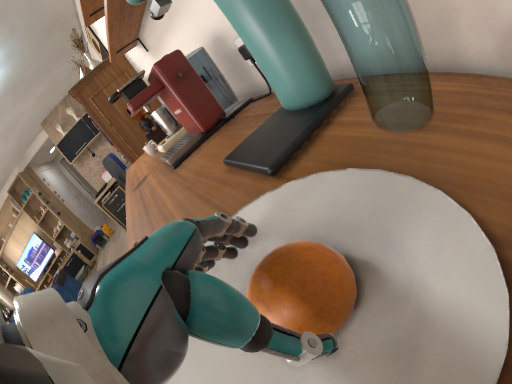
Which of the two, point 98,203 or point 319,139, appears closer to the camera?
point 319,139

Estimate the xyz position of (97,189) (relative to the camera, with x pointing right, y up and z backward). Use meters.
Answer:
(-2.829, 0.045, -3.063)

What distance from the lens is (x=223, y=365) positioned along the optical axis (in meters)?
0.104

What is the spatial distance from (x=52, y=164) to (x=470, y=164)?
655.4 cm

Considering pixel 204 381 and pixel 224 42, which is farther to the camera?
pixel 224 42

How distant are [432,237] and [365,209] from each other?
0.051 meters

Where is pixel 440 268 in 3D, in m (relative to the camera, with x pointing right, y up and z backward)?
(0.095, -0.039, -0.075)

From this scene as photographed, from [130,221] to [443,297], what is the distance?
0.511 meters

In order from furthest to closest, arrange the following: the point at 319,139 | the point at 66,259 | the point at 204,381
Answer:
the point at 66,259 → the point at 319,139 → the point at 204,381

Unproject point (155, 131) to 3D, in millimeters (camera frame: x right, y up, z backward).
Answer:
(-577, 347, -1093)

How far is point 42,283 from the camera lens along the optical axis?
8.752 feet

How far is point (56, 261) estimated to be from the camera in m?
2.892

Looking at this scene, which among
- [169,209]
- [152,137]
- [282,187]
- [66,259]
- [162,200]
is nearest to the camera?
[282,187]

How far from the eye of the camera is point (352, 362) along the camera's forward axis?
2.89 inches

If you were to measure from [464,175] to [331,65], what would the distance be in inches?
13.47

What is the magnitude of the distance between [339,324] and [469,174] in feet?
0.460

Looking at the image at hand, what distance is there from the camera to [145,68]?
101.9 cm

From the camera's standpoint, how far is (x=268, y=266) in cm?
10.7

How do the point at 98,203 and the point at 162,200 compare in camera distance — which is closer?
the point at 162,200

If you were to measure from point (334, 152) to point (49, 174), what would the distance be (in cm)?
577.5

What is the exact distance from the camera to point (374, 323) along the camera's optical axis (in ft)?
0.270

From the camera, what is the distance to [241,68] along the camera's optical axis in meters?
0.536

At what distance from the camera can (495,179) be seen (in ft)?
0.266
